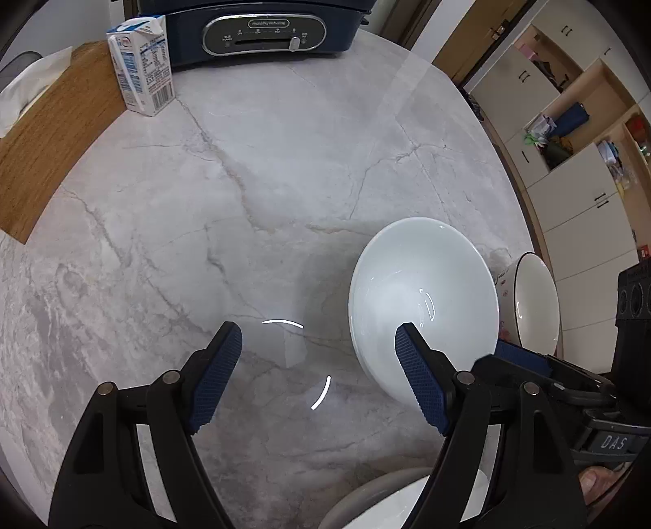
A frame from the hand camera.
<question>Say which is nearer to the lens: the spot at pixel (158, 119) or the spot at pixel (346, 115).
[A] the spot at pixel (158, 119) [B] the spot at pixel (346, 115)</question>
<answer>[A] the spot at pixel (158, 119)</answer>
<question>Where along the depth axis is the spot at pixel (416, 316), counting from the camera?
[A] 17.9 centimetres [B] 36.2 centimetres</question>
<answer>[A] 17.9 centimetres</answer>
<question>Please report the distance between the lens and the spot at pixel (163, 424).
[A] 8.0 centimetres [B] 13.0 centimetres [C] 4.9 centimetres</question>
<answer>[C] 4.9 centimetres</answer>
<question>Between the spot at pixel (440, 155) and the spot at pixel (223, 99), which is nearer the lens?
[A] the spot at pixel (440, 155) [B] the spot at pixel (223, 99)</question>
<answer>[B] the spot at pixel (223, 99)</answer>
